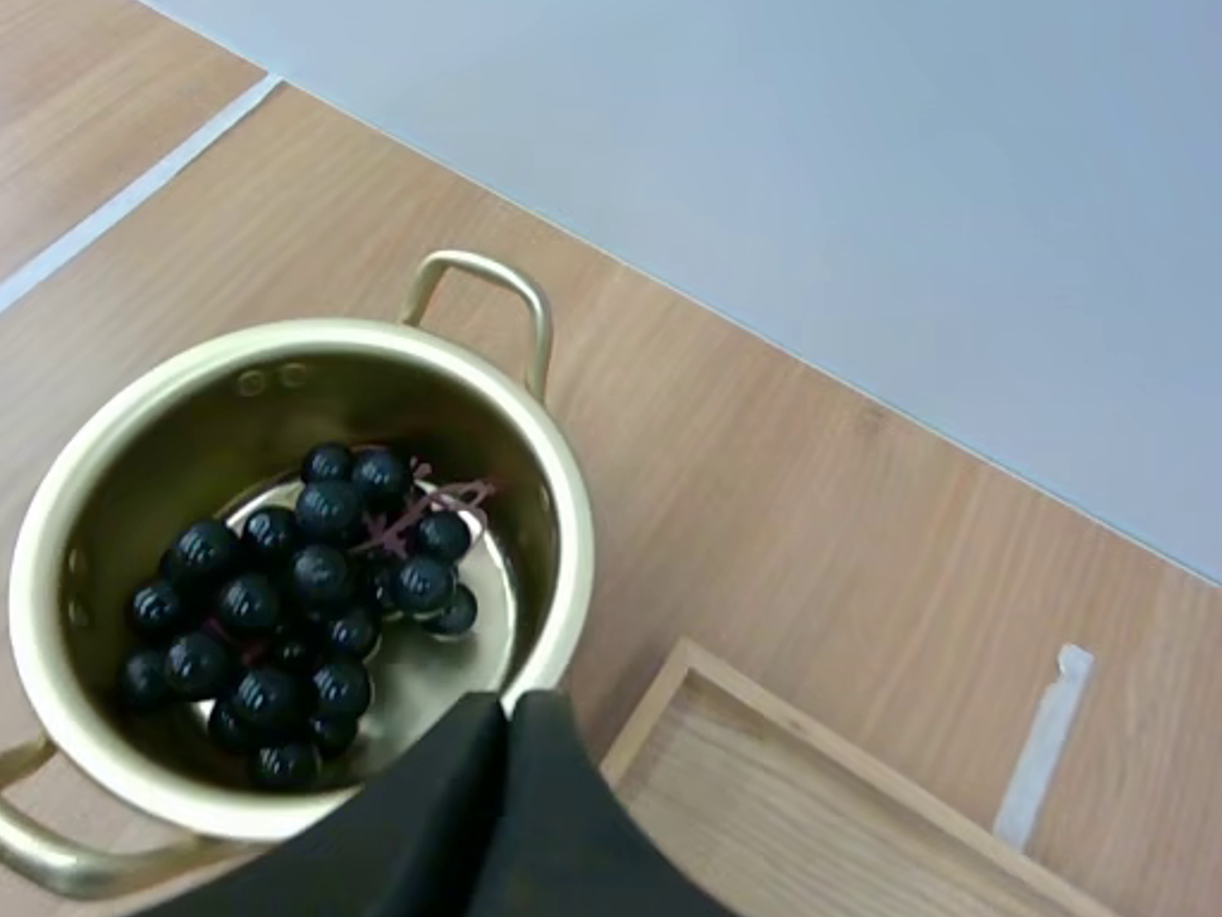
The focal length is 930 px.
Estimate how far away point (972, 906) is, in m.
0.29
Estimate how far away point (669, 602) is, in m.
0.34
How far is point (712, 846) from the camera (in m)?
0.30
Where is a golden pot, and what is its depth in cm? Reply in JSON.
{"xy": [211, 431], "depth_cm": 30.9}
